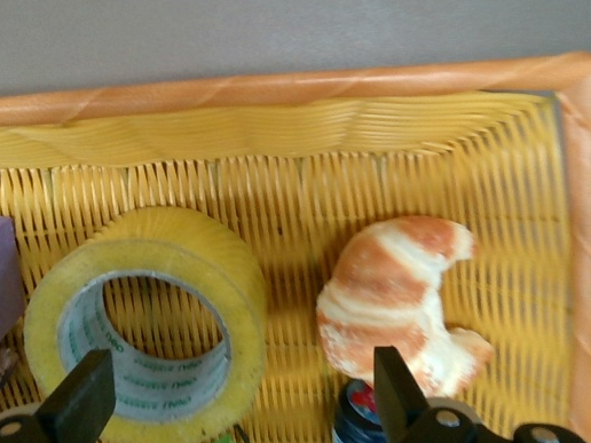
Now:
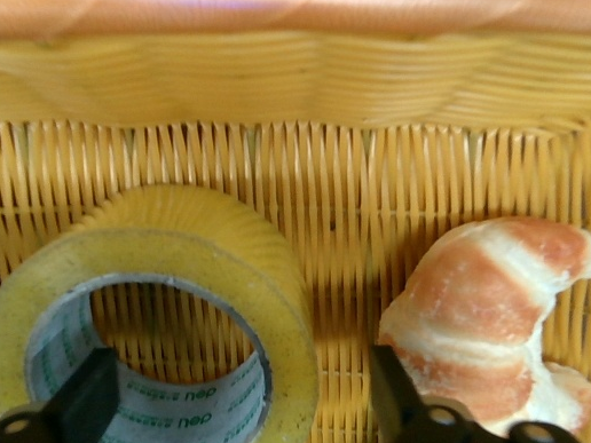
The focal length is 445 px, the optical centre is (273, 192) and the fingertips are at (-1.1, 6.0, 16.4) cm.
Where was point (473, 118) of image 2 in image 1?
[373, 145]
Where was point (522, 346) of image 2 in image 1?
[416, 311]
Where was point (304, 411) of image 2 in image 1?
[255, 365]
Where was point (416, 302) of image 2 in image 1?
[337, 283]
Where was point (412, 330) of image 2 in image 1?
[335, 303]
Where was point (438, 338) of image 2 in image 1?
[351, 308]
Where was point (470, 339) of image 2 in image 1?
[373, 307]
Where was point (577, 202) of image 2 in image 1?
[461, 201]
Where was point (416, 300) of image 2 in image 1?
[337, 281]
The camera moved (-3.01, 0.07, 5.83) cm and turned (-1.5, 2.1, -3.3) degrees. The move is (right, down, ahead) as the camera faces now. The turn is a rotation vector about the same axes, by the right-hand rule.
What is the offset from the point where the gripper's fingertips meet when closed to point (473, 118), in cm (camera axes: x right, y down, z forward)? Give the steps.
Match in image 1: (373, 145)
Lens distortion: small
With the camera's turn undone = (373, 145) rotated by (1.5, -2.1, 3.3) degrees = (359, 139)
Parallax in x = 359 − 473 = -114 px
Pixels from centre = 359 − 273 = 86 px
Depth = (focal length × move right − pixels from centre × move ahead) ÷ parallax = (445 × (-3.01) − 86 × 5.83) ÷ (-114) = (-1339.45 − 501.38) ÷ (-114) = -1840.83 ÷ (-114) = 16.1 cm
Right of the camera = (x − centre x) × depth ÷ focal length = (473 − 273) × 16.1 ÷ 445 = 7.2 cm
Down from the camera = (y − centre y) × depth ÷ focal length = (118 − 192) × 16.1 ÷ 445 = -2.7 cm
From the fingertips = (right, down, depth) − fingertips = (7.2, -2.7, 16.1) − (-1.1, 6.0, 16.4) = (8.3, -8.7, -0.3) cm
Would closing now pinch that exact spot? no
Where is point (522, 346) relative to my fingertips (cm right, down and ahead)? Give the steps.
Match in image 1: (416, 311)
Lens distortion: small
With the camera's turn undone = (416, 311) rotated by (1.5, -2.1, 3.3) degrees = (391, 305)
Parallax in x = 391 − 522 = -131 px
Pixels from centre = 391 − 273 = 118 px
Depth = (focal length × move right − pixels from centre × move ahead) ÷ parallax = (445 × (-3.01) − 118 × 5.83) ÷ (-131) = (-1339.45 − 687.94) ÷ (-131) = -2027.39 ÷ (-131) = 15.5 cm
Right of the camera = (x − centre x) × depth ÷ focal length = (522 − 273) × 15.5 ÷ 445 = 8.7 cm
Down from the camera = (y − centre y) × depth ÷ focal length = (346 − 192) × 15.5 ÷ 445 = 5.4 cm
From the fingertips = (right, down, depth) − fingertips = (8.7, 5.4, 15.5) − (-1.1, 6.0, 16.4) = (9.8, -0.6, -0.9) cm
Would closing now pinch that exact spot? no
